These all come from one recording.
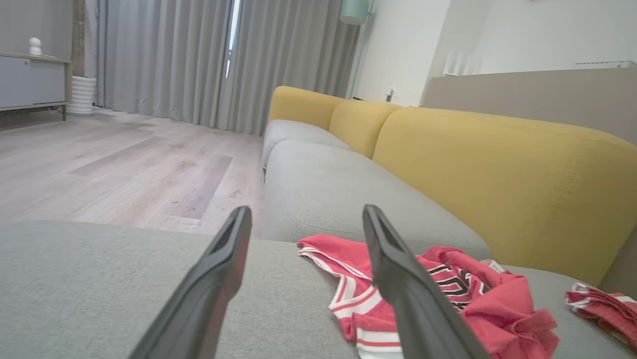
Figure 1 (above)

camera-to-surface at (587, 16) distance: 4ft
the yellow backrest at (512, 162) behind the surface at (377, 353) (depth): 2ft
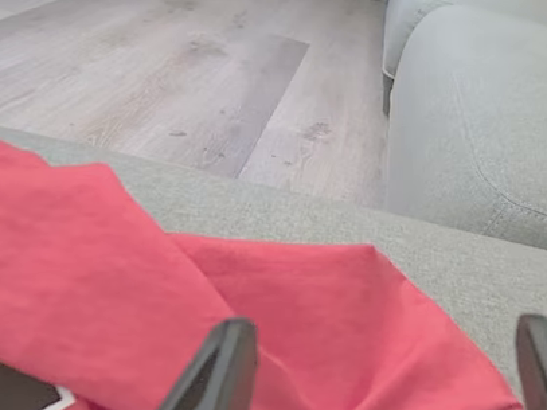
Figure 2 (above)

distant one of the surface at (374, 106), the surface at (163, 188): the surface at (374, 106)
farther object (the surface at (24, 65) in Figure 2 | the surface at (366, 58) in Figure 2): the surface at (366, 58) in Figure 2
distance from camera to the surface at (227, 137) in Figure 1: 10ft
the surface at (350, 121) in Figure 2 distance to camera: 6ft
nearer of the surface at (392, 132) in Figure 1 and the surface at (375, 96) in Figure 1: the surface at (392, 132) in Figure 1
